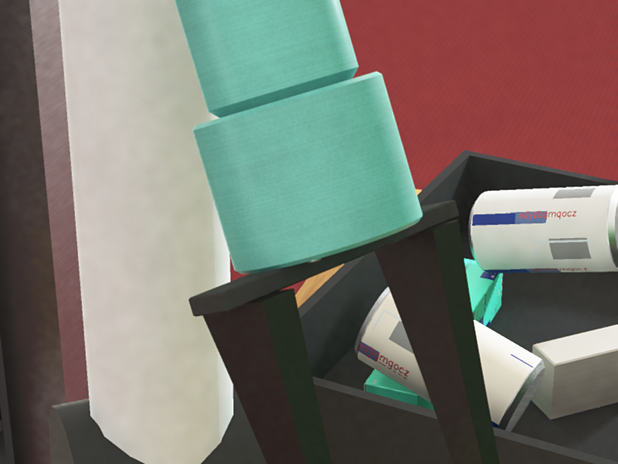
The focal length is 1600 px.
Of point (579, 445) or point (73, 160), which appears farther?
point (579, 445)

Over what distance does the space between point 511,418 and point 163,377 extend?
13.53 inches

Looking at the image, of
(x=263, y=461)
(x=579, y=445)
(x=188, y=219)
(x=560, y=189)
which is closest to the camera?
(x=188, y=219)

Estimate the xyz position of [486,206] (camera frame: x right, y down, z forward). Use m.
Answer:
(0.140, -0.020, 1.260)

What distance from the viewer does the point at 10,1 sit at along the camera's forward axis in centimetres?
209.9

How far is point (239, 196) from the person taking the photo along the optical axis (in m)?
0.48

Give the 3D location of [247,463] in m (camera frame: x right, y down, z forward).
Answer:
(-0.034, 0.127, 0.878)

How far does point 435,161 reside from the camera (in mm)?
3764

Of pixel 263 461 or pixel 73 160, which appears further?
pixel 263 461

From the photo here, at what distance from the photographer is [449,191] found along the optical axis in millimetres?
1388

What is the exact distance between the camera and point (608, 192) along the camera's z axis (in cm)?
121.3

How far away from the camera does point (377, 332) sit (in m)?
1.11

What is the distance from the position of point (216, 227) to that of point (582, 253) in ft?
1.56

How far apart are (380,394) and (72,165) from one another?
0.41 metres

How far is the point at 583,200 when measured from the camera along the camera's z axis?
1218mm

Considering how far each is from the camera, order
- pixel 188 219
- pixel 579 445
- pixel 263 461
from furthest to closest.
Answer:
pixel 579 445 > pixel 263 461 > pixel 188 219

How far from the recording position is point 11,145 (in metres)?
2.20

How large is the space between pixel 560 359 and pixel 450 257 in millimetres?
652

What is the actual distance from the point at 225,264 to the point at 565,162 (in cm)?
299.1

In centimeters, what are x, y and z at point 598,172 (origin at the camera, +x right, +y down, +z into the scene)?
(67.0, -13.7, 370.1)

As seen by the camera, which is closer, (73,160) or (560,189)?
(73,160)

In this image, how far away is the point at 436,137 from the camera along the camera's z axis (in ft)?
12.75

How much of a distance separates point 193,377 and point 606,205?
1.547ft
